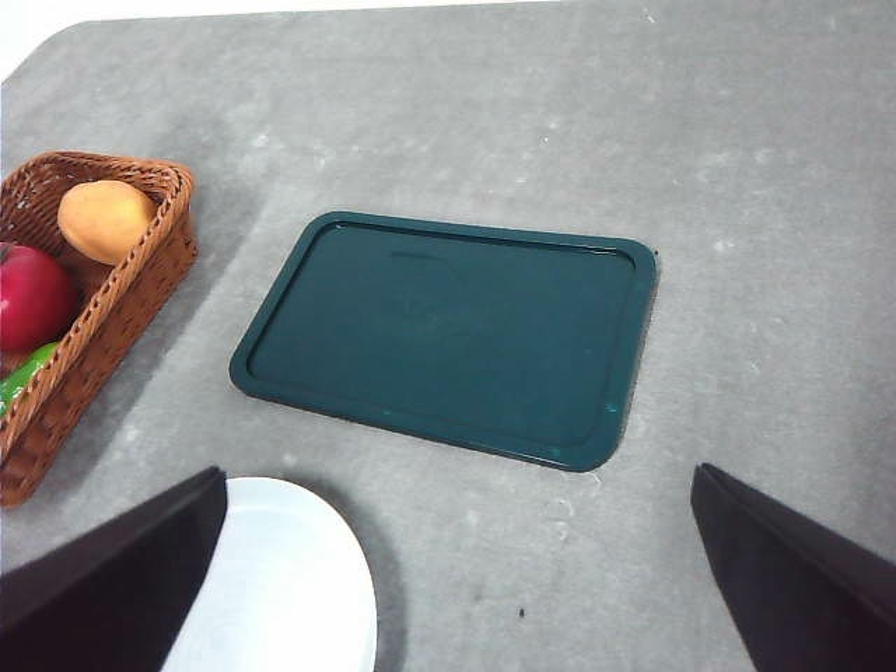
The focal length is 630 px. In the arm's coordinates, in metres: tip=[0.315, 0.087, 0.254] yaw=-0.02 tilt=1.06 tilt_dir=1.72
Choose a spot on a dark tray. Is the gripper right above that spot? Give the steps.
Dark tray: pixel (448, 338)
Spot straight below the gripper: below the picture
Gap right in the picture ≈ -0.067 m
Gap up in the picture ≈ 0.201 m
Picture right, in the arm's axes = (cos(yaw), sin(yaw)) = (cos(-0.02), sin(-0.02)) = (1.000, -0.020)
Picture up, in the arm's axes = (-sin(yaw), cos(yaw)) = (0.020, 1.000)
Move = gap right * picture right + gap up * picture up = -0.067 * (1.000, -0.020) + 0.201 * (0.020, 1.000) = (-0.063, 0.202) m
Target = tip + move = (0.315, 0.087) + (-0.063, 0.202) = (0.252, 0.289) m
Distance to move = sqrt((-0.063)^2 + 0.202^2) = 0.212 m
Lined up (within 0.02 m)? 0.212 >= 0.02, so no
